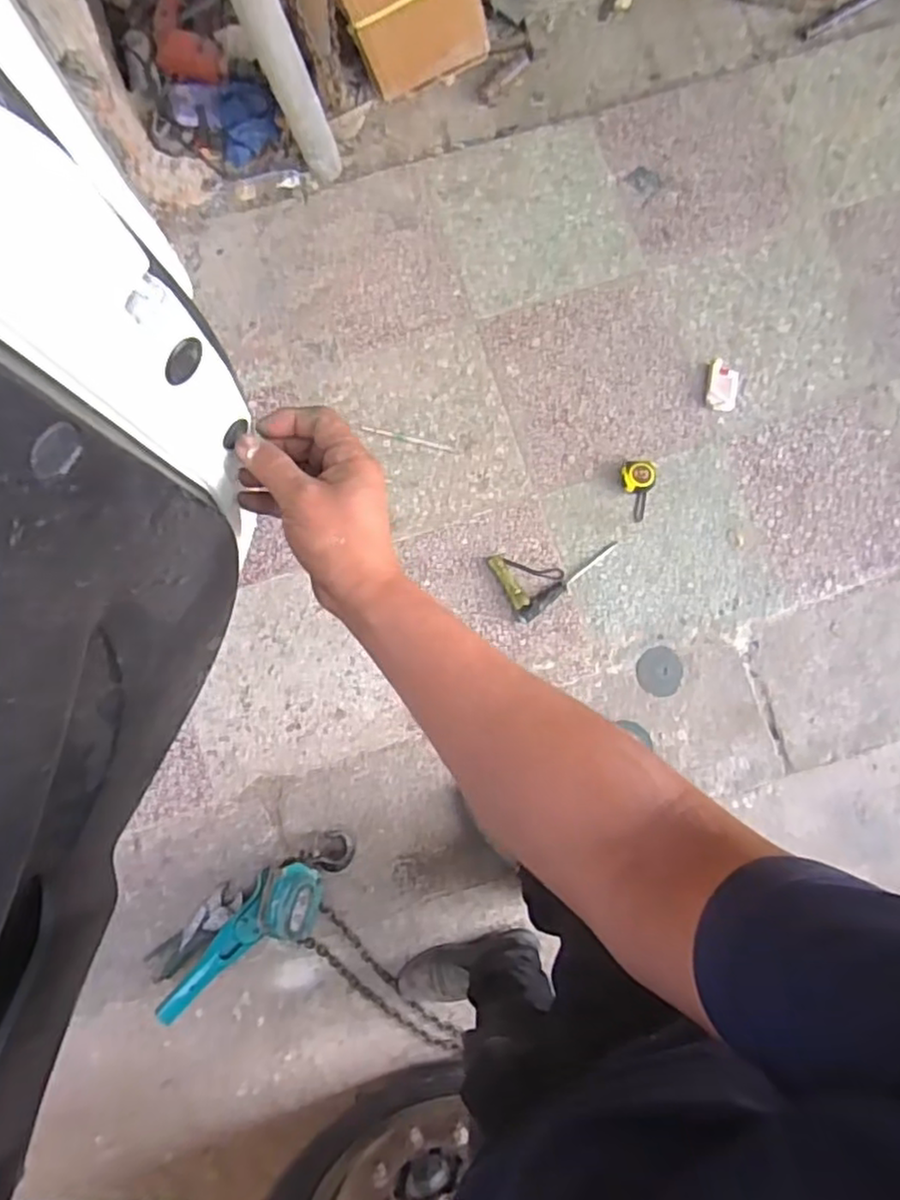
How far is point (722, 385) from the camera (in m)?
1.420
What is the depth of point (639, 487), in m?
1.362
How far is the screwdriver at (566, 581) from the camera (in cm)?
137.4
